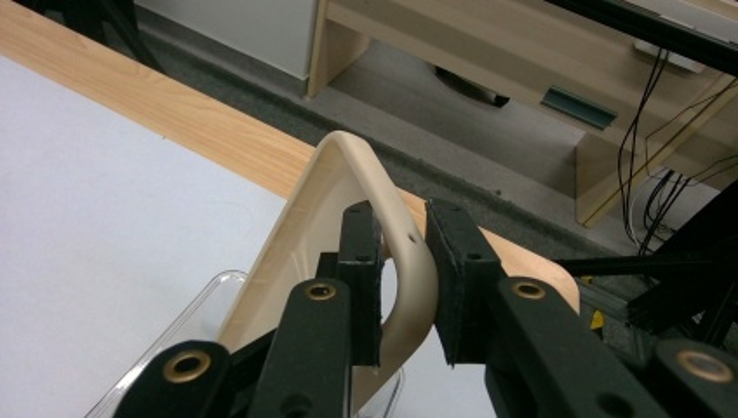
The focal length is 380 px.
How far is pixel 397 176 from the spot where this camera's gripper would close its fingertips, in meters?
1.259

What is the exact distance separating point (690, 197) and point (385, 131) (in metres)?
1.306

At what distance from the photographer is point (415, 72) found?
1920mm

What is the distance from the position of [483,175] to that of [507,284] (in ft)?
4.859

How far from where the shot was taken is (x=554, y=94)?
3.810ft

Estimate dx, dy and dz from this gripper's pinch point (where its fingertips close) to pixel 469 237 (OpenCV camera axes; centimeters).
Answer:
(1.3, 0.0, -3.0)

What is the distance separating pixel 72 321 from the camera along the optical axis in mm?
216

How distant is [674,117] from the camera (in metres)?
1.065

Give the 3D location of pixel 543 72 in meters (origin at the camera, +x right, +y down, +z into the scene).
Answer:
(0.530, -0.410, 1.133)

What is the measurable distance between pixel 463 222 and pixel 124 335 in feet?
0.721

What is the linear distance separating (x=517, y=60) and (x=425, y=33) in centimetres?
29.7

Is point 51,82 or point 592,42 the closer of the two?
point 51,82

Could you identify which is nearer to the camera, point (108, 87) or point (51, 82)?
point (51, 82)

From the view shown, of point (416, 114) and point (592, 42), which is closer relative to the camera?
point (592, 42)

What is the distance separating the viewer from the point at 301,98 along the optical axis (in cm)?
154.8

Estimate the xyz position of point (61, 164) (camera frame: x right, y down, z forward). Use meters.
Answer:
(-0.234, -0.033, 0.286)

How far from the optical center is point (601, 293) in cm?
120.3

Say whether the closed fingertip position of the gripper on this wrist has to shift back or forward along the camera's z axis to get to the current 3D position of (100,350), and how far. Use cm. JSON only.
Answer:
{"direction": "forward", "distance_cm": 9.7}

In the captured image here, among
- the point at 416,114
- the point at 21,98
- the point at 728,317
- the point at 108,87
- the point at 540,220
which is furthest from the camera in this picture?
the point at 416,114

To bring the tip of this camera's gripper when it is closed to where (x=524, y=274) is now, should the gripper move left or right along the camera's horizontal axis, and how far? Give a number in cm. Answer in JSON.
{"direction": "right", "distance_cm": 13.6}

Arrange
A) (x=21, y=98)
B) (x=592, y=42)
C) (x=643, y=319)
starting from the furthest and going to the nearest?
(x=643, y=319) → (x=592, y=42) → (x=21, y=98)

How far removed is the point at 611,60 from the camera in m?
1.038

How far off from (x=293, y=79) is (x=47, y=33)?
1126 millimetres

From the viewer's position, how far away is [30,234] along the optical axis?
245 millimetres

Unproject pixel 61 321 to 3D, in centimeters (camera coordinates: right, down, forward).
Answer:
(-17.6, 6.5, 21.5)

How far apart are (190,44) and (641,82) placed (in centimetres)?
163.5

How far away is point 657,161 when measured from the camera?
115.4 centimetres
